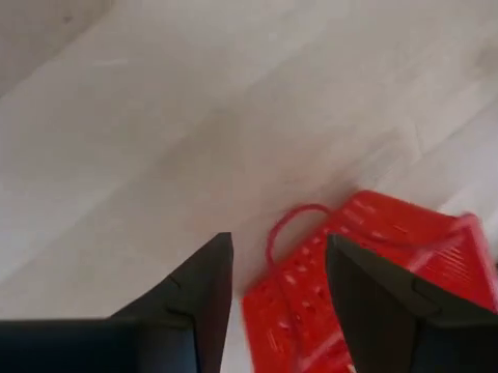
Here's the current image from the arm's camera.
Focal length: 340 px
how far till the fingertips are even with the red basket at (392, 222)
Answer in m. 0.030
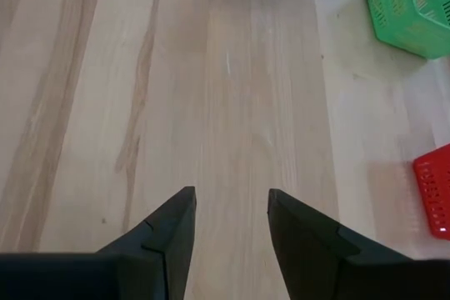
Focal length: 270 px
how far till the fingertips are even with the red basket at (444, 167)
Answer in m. 0.161
